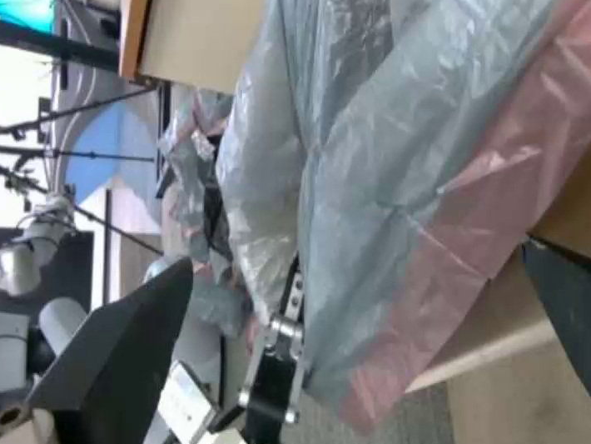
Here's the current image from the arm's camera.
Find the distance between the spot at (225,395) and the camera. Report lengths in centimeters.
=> 139.8cm
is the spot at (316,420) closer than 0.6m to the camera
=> No
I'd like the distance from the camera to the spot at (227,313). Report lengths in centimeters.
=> 124.3cm
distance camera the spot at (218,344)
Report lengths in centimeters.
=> 141.1cm
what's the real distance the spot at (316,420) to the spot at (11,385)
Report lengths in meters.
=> 1.054m
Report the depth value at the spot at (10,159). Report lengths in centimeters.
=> 220.0cm
